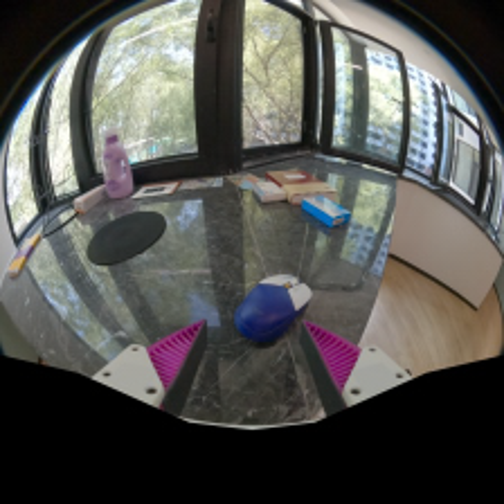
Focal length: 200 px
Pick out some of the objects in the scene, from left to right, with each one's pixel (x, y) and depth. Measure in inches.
purple bottle: [115, 160], 19.5 in
black round mouse pad: [122, 239], 14.6 in
blue and white mouse: [273, 302], 8.3 in
brown book: [289, 176], 23.3 in
brown book: [295, 194], 19.1 in
blue box: [320, 208], 17.0 in

